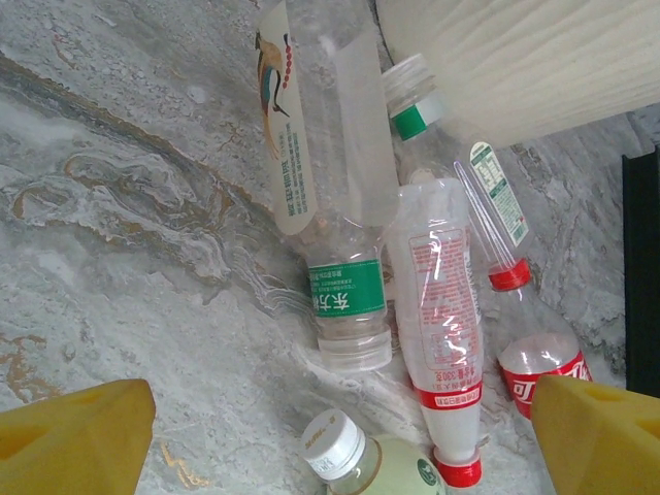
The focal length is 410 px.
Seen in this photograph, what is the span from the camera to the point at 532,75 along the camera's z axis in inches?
10.30

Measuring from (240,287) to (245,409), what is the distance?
66 mm

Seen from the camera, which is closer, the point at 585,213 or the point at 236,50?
the point at 236,50

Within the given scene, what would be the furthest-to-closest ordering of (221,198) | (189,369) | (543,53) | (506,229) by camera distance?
1. (506,229)
2. (543,53)
3. (221,198)
4. (189,369)

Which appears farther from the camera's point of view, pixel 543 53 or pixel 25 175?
pixel 543 53

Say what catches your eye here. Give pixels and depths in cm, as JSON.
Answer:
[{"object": "bottles", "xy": [439, 298], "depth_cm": 24.3}]

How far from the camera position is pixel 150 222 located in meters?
0.20

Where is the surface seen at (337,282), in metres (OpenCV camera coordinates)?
(0.001, 0.018, 0.211)

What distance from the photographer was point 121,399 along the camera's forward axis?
0.08 metres

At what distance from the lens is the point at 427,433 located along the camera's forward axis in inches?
11.39

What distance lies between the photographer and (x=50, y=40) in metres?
0.19

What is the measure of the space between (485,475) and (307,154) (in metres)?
0.29

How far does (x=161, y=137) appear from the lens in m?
0.21

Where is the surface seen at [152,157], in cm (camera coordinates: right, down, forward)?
(-9.4, -4.7, 20.6)

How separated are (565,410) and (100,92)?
22.7 cm

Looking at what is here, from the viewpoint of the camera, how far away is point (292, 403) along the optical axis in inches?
9.12

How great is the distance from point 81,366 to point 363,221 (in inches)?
5.74

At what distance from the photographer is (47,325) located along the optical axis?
0.17m
